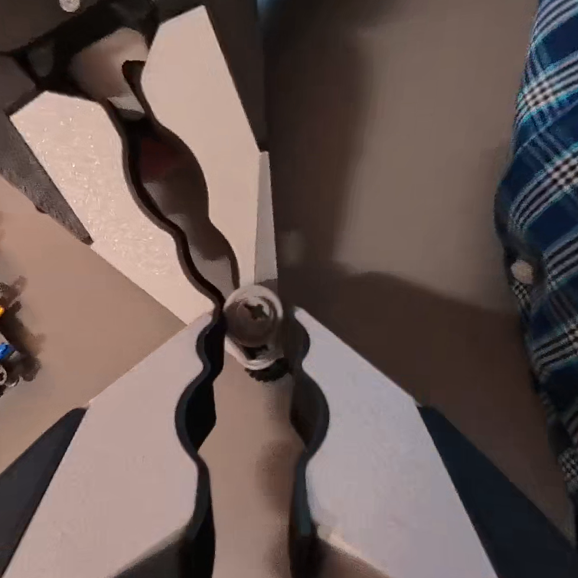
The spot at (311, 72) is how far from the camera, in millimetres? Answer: 255 mm.
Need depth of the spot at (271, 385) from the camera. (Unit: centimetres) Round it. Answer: 20 cm.
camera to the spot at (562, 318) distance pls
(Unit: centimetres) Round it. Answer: 14 cm.
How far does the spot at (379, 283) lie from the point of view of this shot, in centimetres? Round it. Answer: 21 cm.
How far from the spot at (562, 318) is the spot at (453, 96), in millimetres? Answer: 134 mm.
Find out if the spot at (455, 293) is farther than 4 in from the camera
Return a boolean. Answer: True
